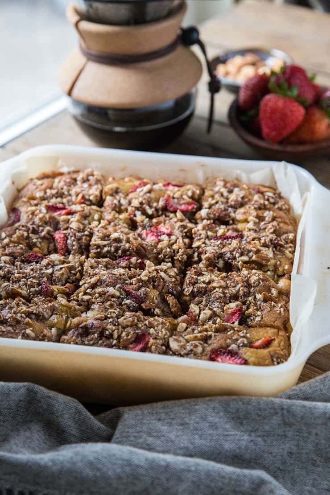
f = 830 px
Which is closer to where the photo was taken from, the spot at pixel (294, 337) or the fresh strawberry at pixel (279, 117)?
[a] the spot at pixel (294, 337)
[b] the fresh strawberry at pixel (279, 117)
a

What distance is the leather cord tie at pixel (182, 39) from the camera at?
[a] 1.603 m
[b] 0.809 m
[c] 3.177 m
[d] 0.408 m
b

Looking at this photo, what's the depth of the strawberry leaf at pixel (287, 91)?
[a] 0.811 m
[b] 2.171 m
[c] 0.496 m
[d] 1.327 m
a

closer to camera: the spot at pixel (65, 82) or the spot at pixel (314, 333)?
[a] the spot at pixel (314, 333)
[b] the spot at pixel (65, 82)
a

Straight-line distance, the spot at pixel (65, 82) to the fresh strawberry at pixel (279, 117)?
[a] 0.344 m
[b] 0.208 m
b

How far is the strawberry leaf at pixel (287, 91) from the leather cord tie at pixel (182, 39)?
[a] 0.065 m
[b] 0.114 m
b

From the camera, how far is the spot at pixel (281, 277)?
[a] 0.668 m
[b] 1.547 m
[c] 1.017 m
[d] 0.439 m
a

